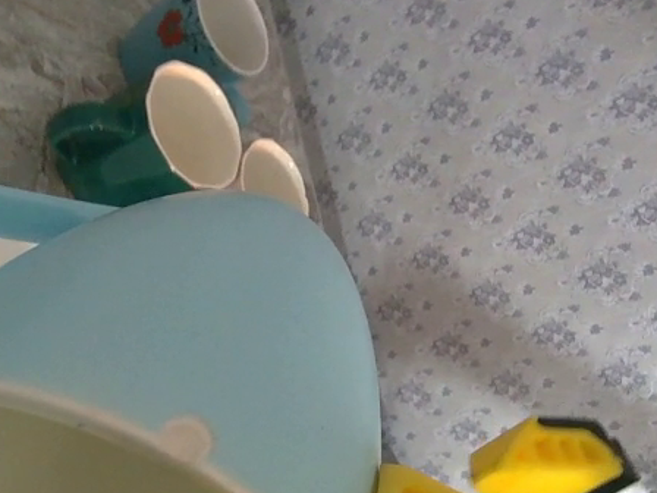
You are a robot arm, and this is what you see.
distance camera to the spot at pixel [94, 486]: 0.11 m
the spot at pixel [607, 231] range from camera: 0.62 m
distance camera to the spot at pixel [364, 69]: 0.74 m
